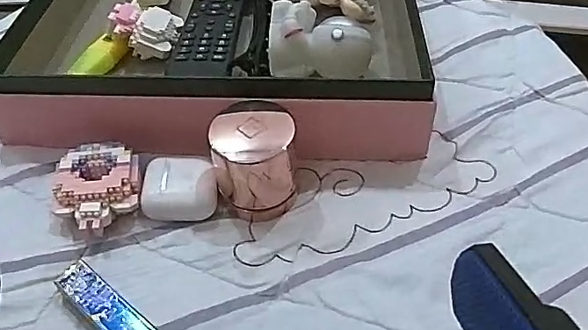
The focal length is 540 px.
- In a mirror-image copy of this photo, is the pink block toy to the right or left of the shiny pink jar?
(1) left
(2) right
- (2)
- With x increasing rightward in the image, would sorting the list [the pink block toy, the shiny pink jar] by descending x leave it unchanged?
(1) yes
(2) no
- (2)
- Suppose the white case at (x=178, y=190) gets flicked horizontally so it leaves the picture as soon as possible. Does it go right or left?
(1) right
(2) left
- (2)
- Rotating the image by a full turn, which half holds the white case at (x=178, y=190), right or left?
(1) left
(2) right
- (1)
